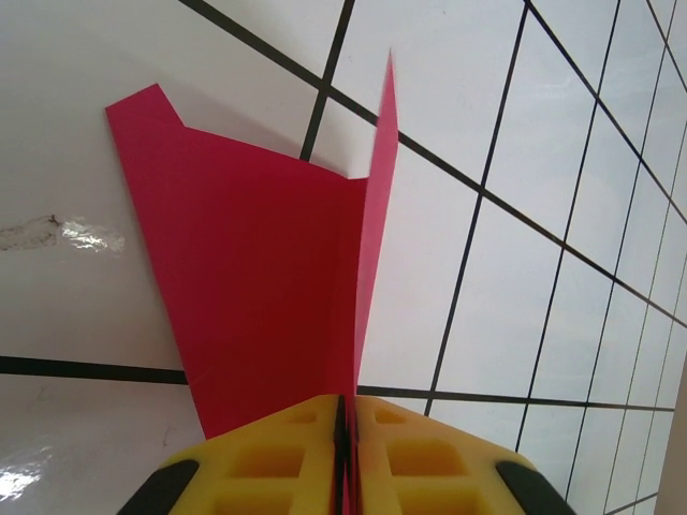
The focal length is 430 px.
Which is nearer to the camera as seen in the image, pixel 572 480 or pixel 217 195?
pixel 217 195

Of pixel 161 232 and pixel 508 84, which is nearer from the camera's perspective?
pixel 161 232

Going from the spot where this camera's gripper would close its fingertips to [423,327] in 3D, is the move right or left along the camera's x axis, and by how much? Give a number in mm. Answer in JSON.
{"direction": "right", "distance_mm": 35}

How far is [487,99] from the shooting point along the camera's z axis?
200 mm

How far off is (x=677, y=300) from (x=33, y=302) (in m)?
0.578

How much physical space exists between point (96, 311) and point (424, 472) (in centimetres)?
8.7

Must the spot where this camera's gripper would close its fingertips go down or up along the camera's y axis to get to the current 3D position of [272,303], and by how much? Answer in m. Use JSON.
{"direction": "up", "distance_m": 0.020}

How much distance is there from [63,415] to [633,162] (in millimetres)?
393

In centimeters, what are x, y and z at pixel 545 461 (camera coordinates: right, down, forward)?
(14.0, 13.9, 28.9)

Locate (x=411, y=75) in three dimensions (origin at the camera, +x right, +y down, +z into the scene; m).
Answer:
(0.028, -0.073, 0.167)

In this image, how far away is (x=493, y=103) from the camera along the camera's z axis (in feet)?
0.666

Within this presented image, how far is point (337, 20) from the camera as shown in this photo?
14.2 cm

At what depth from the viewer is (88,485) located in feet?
0.359

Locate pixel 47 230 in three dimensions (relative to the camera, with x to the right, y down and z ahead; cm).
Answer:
(-6.8, -0.7, 9.8)

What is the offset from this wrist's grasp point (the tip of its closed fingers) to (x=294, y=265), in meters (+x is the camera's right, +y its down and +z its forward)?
(-0.017, -0.032, 0.047)

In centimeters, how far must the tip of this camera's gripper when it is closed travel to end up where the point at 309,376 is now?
5.8

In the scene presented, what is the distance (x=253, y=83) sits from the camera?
0.413 ft

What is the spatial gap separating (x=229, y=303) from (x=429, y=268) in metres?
0.094

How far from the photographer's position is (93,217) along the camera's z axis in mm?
104

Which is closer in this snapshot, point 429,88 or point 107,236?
point 107,236

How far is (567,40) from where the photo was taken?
9.54 inches

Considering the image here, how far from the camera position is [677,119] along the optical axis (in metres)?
0.389

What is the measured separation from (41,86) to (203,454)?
0.088 meters

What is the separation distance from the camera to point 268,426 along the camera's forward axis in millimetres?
75

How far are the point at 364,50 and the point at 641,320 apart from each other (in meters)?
0.383

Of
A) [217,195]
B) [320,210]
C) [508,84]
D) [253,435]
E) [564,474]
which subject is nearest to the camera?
[253,435]

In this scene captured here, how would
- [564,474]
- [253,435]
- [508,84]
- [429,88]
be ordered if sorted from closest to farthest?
1. [253,435]
2. [429,88]
3. [508,84]
4. [564,474]
